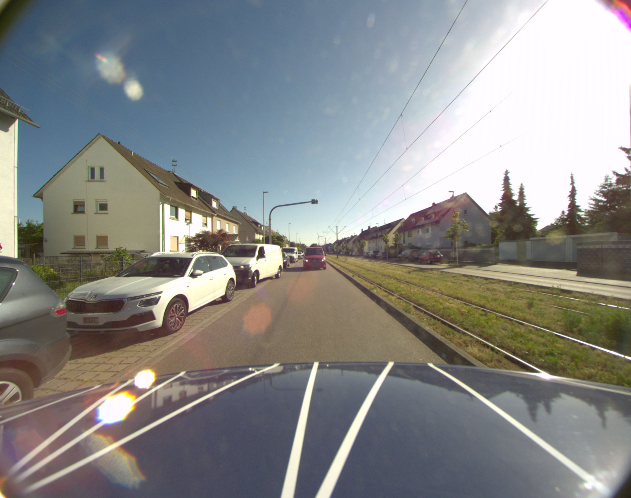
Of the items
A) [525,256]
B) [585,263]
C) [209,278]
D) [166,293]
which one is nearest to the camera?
[166,293]

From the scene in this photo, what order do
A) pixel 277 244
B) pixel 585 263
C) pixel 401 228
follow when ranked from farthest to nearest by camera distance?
pixel 401 228 > pixel 277 244 > pixel 585 263

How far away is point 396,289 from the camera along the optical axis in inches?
363

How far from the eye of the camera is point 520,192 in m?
31.6

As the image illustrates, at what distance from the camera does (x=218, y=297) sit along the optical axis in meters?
6.03

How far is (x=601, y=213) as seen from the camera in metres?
34.5

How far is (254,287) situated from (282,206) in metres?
10.2

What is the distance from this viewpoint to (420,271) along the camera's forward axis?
1727cm

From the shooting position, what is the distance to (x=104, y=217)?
1714cm

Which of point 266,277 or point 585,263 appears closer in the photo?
point 266,277

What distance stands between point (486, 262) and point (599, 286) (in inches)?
499

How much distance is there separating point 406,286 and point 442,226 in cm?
3532

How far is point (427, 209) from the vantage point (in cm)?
5284

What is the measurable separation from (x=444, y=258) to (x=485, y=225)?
76.4ft

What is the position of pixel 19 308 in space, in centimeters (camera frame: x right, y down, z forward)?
(-267, 51, 199)

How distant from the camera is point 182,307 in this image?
4.57 meters

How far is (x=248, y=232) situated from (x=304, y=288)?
39625mm

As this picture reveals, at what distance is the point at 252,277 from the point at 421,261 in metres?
23.3

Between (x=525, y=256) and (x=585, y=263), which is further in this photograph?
(x=525, y=256)

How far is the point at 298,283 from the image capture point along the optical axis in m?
11.5

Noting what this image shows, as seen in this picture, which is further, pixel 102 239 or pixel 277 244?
pixel 277 244

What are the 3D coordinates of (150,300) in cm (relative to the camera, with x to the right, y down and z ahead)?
(-289, 85, 385)

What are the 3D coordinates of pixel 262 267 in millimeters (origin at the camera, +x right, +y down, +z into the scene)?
(-2509, 718, 10248)
